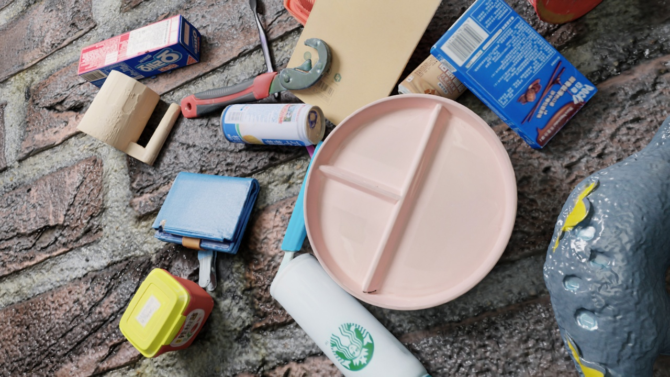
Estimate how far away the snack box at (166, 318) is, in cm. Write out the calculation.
Endpoints: (188, 279), (141, 354)
Physical span ~ 11.0 cm
Span in the image = sqrt((188 - 141)**2 + (354 - 279)**2) = 89 px
Focal length ~ 480 px
Distance from the camera = focal length * physical span / span in the image = 480 * 11.0 / 89 = 59.3 cm
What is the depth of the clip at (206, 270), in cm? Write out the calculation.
Endpoints: (207, 250), (207, 291)
Physical span ~ 5.4 cm
Span in the image = 291 - 250 = 41 px
Distance from the camera = focal length * physical span / span in the image = 480 * 5.4 / 41 = 63.2 cm
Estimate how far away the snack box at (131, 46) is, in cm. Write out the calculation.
Endpoints: (77, 72), (200, 34)
Physical span ~ 20.8 cm
Span in the image = sqrt((200 - 77)**2 + (72 - 34)**2) = 129 px
Distance from the camera = focal length * physical span / span in the image = 480 * 20.8 / 129 = 77.4 cm
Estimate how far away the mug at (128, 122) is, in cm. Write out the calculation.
Endpoints: (94, 97), (167, 136)
Physical span ~ 12.7 cm
Span in the image = sqrt((167 - 94)**2 + (136 - 97)**2) = 83 px
Distance from the camera = focal length * physical span / span in the image = 480 * 12.7 / 83 = 73.4 cm
